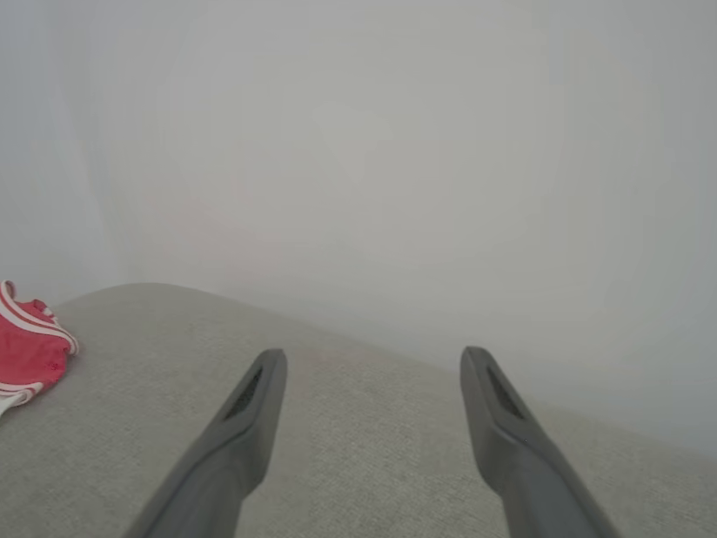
| distance between the surface at (616, 333) and the plain wall @ (416, 147) (centimeters) | 28.0 |
| distance between the surface at (619, 360) and the surface at (403, 282) (centimeters) | 24.6 |
| distance between the surface at (609, 357) and the surface at (244, 434) (centimeters) | 45.7 |
| distance between the surface at (213, 494) and the surface at (546, 460) (centimeters) | 5.7 |
